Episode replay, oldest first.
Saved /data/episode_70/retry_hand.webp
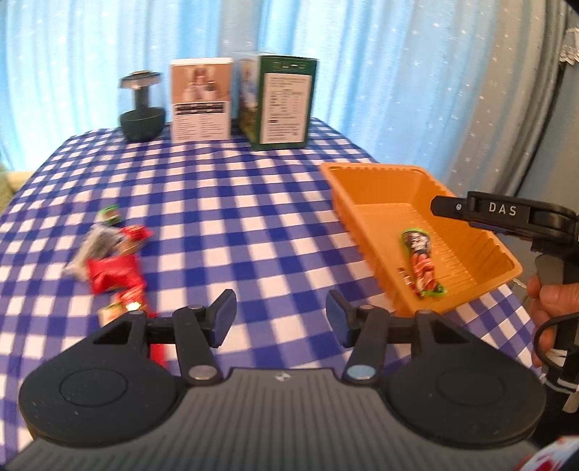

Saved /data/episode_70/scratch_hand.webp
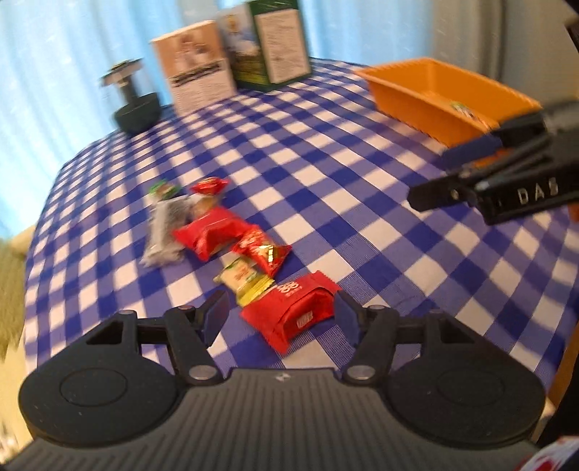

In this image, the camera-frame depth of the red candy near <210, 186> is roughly 27 centimeters.
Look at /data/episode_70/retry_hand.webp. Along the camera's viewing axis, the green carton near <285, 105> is 51 centimeters out.
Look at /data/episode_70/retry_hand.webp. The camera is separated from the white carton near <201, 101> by 53 centimeters.
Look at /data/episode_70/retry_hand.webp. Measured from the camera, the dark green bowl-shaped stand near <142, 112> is 55 centimeters away.
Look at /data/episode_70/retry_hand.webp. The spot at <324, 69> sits 73 centimeters from the camera.
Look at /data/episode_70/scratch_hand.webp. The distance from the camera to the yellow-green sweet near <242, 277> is 21 centimeters.
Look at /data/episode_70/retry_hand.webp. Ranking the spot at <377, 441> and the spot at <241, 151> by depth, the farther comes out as the spot at <241, 151>.
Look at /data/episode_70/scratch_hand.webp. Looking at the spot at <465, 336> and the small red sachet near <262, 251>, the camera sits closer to the spot at <465, 336>.
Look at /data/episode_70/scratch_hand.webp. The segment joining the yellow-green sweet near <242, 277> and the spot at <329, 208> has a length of 11 centimeters.
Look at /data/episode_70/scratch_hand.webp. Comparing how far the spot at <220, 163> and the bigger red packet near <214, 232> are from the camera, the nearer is the bigger red packet near <214, 232>.
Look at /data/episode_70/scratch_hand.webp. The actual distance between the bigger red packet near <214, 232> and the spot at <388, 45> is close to 99 centimeters.
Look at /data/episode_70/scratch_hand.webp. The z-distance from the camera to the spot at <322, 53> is 82 centimeters.
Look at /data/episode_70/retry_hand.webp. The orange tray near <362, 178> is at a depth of 42 centimeters.
